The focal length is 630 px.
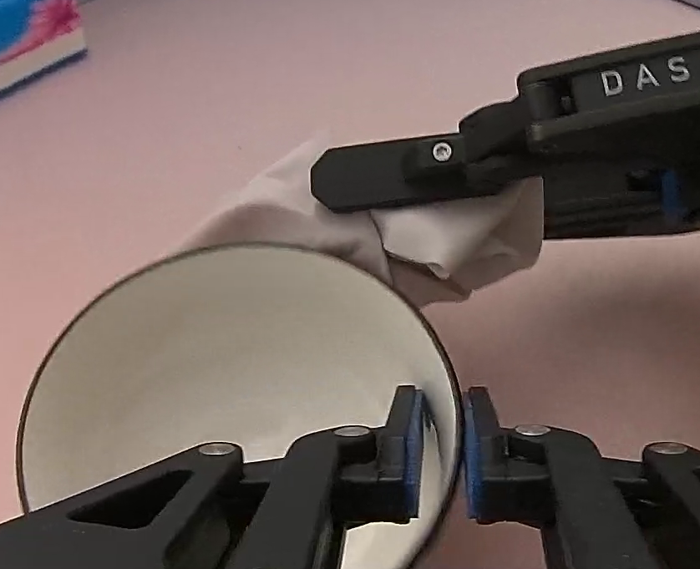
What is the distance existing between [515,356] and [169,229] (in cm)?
15.1

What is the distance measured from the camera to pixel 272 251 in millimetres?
167

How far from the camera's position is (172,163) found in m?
0.290

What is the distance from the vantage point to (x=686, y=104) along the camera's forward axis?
0.372ft

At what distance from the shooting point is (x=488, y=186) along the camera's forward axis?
0.527ft

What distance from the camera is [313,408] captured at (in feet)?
0.548

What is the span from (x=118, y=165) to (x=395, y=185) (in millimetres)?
180

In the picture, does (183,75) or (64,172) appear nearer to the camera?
(64,172)

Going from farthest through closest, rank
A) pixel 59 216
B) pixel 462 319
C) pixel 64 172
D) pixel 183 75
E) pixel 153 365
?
pixel 183 75, pixel 64 172, pixel 59 216, pixel 462 319, pixel 153 365

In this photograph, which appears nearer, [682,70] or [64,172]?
[682,70]

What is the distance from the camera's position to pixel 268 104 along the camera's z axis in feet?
1.047

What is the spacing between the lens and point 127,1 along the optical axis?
1.416 feet

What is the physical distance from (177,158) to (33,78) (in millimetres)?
161

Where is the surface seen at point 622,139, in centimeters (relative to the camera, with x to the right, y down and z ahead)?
(6.1, -3.3, 12.8)

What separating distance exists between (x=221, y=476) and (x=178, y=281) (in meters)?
0.086

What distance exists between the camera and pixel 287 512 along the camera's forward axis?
0.078 metres

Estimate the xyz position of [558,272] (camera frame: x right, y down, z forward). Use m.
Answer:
(0.081, -0.004, 0.235)

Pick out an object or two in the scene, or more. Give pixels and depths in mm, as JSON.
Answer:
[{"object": "bowl", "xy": [232, 359], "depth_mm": 170}]
